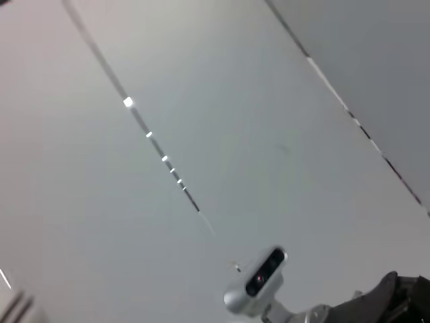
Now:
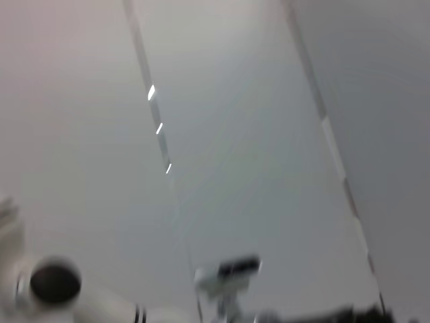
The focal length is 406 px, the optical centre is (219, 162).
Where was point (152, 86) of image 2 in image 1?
[128, 97]
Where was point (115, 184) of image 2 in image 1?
[128, 203]
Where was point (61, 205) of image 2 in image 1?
[85, 243]
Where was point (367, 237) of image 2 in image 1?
[393, 161]
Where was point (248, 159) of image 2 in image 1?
[247, 129]
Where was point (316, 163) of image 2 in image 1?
[316, 107]
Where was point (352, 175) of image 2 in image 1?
[356, 105]
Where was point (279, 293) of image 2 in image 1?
[325, 248]
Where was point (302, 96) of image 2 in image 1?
[277, 45]
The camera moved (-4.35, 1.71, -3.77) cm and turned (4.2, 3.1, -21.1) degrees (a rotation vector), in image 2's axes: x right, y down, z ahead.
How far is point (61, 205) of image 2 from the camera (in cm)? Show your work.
Same point in image 1: (85, 243)
Lens distortion: small
With the camera's turn undone = (85, 243) rotated by (-4.2, -3.1, 21.1) degrees = (32, 216)
Parallax in x = 32 - 61 = -29 px
Pixels from centre = 32 - 219 = -187 px
Depth = (focal length × move right - pixels from centre × move ahead) / parallax = (406 × (-4.35) - (-187) × (-3.77)) / (-29) = (-1766.1 - 704.99) / (-29) = -2471.09 / (-29) = 85.2 cm
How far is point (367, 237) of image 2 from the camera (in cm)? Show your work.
Same point in image 1: (393, 161)
Lens distortion: small
With the camera's turn undone = (393, 161) rotated by (-4.2, -3.1, 21.1) degrees = (353, 248)
Parallax in x = 353 - 367 = -14 px
Pixels from centre = 353 - 219 = 134 px
Depth = (focal length × move right - pixels from centre × move ahead) / parallax = (406 × (-4.35) - 134 × (-3.77)) / (-14) = (-1766.1 - (-505.18)) / (-14) = -1260.92 / (-14) = 90.1 cm
